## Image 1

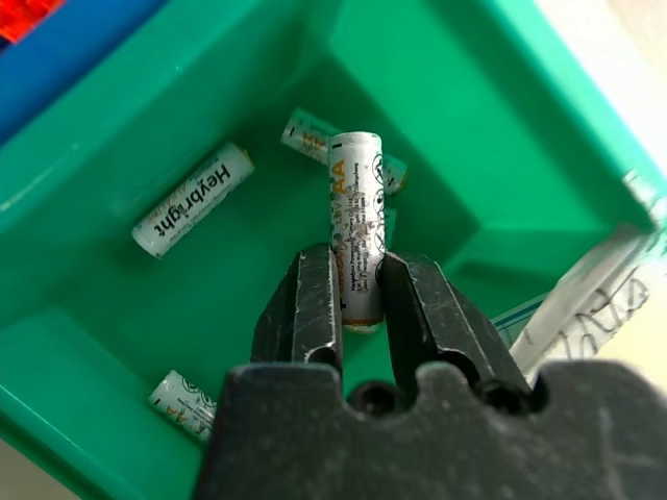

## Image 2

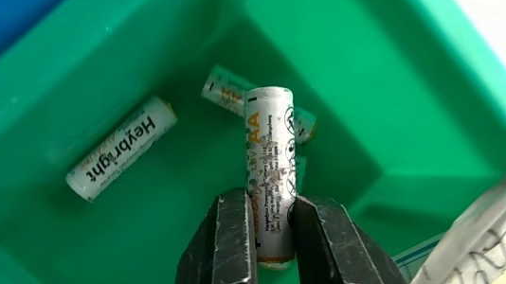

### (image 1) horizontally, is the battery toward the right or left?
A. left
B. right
A. left

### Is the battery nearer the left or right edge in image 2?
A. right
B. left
B. left

